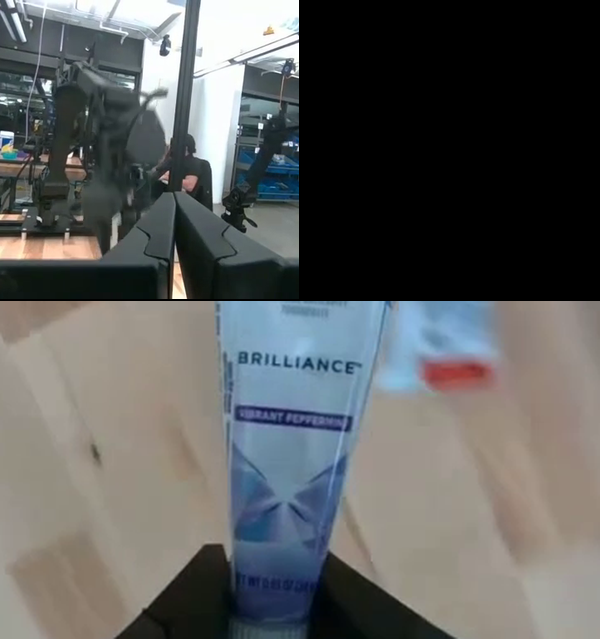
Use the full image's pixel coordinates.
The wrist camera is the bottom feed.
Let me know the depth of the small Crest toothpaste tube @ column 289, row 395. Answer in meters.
0.078

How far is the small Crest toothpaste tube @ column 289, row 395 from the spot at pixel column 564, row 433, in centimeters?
14.4

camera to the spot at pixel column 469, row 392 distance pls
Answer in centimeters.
18.9

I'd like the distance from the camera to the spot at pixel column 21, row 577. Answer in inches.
8.0

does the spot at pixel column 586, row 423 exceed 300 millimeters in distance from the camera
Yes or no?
no

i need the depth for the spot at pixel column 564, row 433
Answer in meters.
0.192

